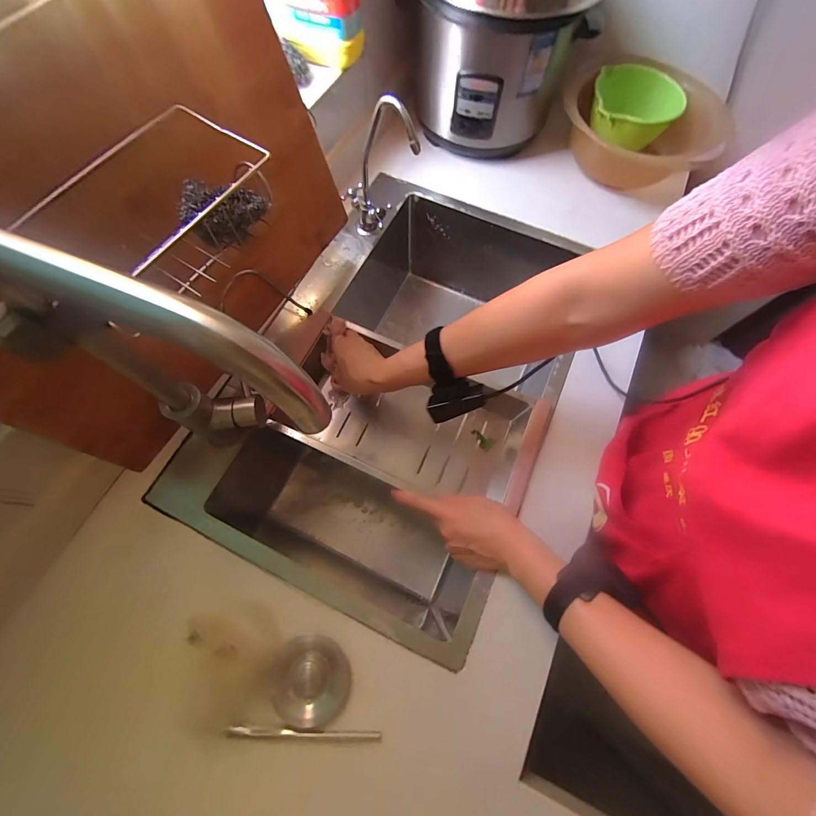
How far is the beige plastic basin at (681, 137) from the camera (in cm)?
68.0
